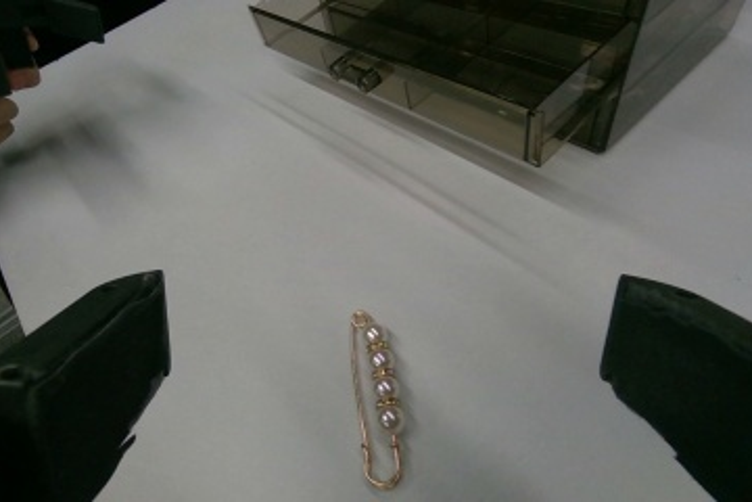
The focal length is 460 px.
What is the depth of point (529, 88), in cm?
25.3
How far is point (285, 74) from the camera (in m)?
0.374
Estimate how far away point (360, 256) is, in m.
0.239
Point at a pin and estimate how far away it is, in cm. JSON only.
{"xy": [364, 327], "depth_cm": 21.1}
